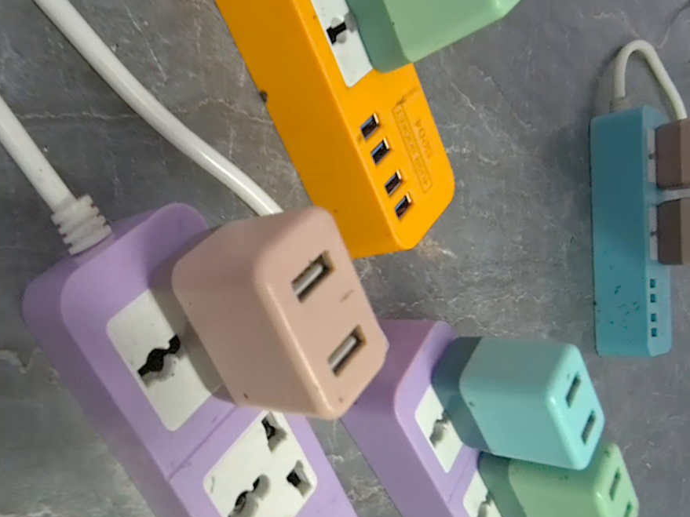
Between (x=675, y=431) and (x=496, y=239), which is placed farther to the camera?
(x=675, y=431)

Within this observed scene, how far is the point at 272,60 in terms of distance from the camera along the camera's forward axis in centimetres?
19.5

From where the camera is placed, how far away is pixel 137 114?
0.16 m

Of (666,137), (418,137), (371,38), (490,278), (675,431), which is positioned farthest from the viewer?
(675,431)

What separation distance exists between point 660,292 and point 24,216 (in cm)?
42.4

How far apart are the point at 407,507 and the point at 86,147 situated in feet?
0.64

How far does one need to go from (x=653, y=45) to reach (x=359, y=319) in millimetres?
533

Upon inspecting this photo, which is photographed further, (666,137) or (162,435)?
(666,137)

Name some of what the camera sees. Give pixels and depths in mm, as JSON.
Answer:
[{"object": "blue strip", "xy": [631, 231], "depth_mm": 421}, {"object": "orange strip", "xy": [275, 60], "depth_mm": 194}, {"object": "purple strip", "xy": [188, 446], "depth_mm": 134}]

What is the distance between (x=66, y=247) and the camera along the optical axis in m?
0.14

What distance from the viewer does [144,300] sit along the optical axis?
0.422ft

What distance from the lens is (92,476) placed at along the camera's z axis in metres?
0.14

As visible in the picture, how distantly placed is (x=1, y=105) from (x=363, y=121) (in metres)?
0.12

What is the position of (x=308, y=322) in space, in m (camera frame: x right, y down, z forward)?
(-0.008, 0.013, 0.110)

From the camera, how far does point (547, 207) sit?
0.38m

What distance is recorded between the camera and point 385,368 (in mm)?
216

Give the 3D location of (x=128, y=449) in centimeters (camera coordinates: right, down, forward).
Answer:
(-6.0, 5.0, 13.5)

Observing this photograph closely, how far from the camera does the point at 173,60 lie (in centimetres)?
17.7
